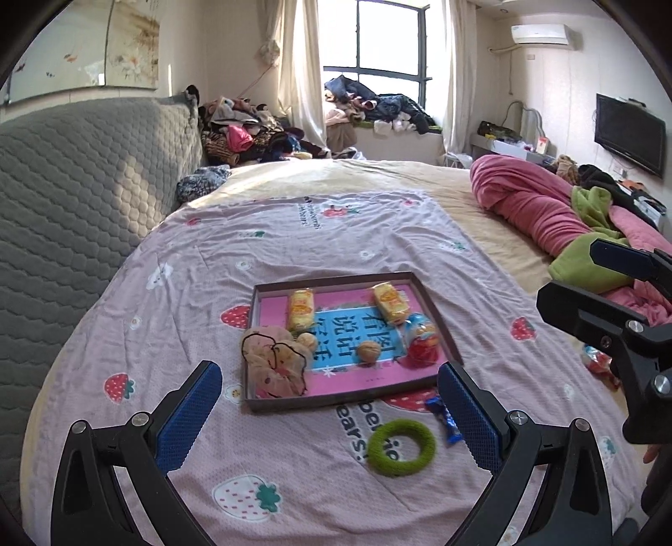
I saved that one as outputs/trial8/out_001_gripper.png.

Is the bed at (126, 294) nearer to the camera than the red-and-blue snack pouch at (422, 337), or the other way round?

the red-and-blue snack pouch

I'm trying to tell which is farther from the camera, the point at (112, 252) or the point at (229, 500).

the point at (112, 252)

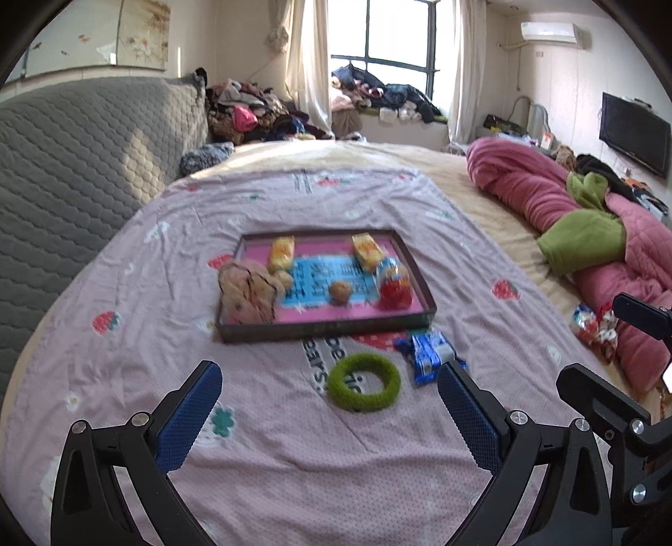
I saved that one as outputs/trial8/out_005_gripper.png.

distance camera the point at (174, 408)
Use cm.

7.2cm

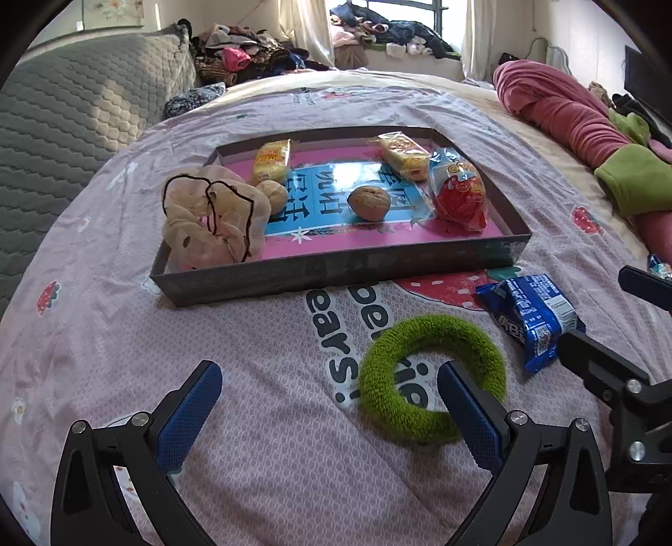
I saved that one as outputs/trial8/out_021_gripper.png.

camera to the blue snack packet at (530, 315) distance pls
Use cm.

12.6cm

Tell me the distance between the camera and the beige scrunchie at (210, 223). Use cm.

19.2cm

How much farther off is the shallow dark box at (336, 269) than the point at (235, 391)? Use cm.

3.7cm

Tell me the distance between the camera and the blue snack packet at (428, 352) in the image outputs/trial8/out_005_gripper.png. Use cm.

28.9cm

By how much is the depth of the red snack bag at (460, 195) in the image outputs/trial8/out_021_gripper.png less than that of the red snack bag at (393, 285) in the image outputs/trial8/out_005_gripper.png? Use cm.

17.7cm

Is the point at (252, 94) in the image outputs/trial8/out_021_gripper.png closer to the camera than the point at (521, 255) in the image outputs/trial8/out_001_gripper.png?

no

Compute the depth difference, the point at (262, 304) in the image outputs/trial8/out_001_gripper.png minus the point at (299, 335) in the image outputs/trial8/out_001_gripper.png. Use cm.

8.2cm

